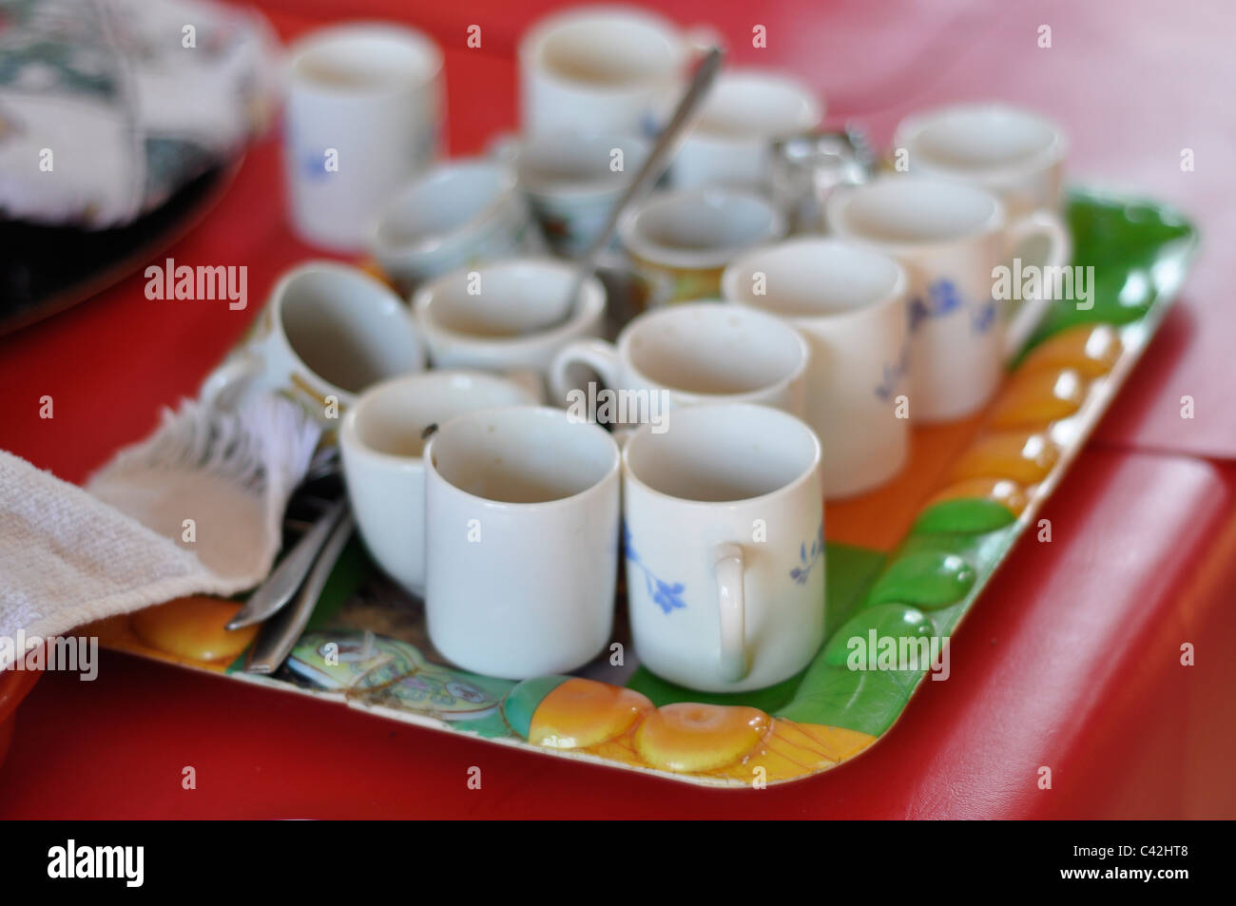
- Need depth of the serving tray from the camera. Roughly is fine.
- 712 mm.
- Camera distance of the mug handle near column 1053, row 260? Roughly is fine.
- 823 mm.
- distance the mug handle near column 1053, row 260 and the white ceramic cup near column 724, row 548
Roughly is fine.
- 251 mm.
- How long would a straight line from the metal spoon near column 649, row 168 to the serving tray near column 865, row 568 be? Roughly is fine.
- 178 mm.
